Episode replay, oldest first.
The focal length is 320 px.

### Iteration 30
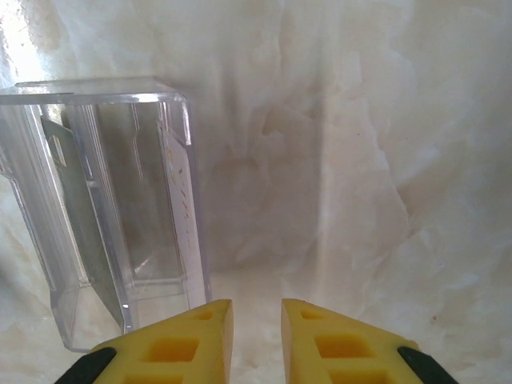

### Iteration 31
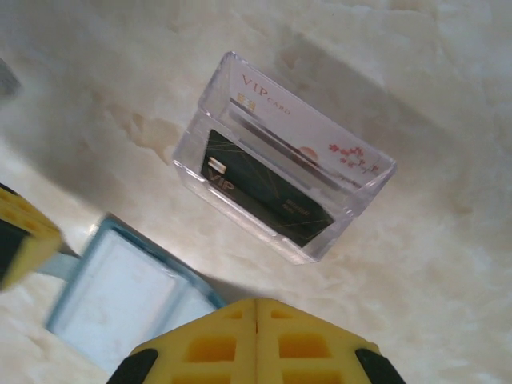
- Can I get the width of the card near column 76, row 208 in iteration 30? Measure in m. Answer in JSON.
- {"estimate_m": 0.014}
